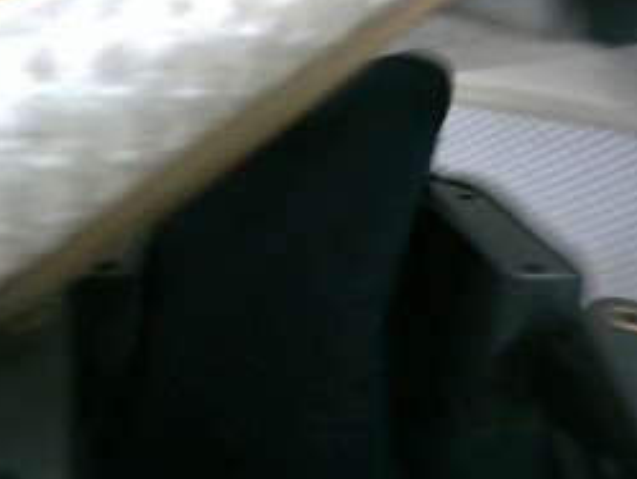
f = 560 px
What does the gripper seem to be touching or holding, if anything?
Something dark, hard to identify
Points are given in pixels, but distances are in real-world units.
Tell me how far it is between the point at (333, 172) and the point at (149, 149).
3 centimeters.
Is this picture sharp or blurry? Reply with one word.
Blurry
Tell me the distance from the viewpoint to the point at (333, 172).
8 centimeters.
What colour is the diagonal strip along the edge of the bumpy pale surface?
Tan or brown
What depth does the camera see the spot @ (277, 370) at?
8 centimeters.
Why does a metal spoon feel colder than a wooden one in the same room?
Metal conducts heat away from your hand faster than wood does.
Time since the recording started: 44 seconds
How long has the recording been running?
The recording has been running for 44 seconds.
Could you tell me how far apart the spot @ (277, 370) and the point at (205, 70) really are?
4 centimeters.
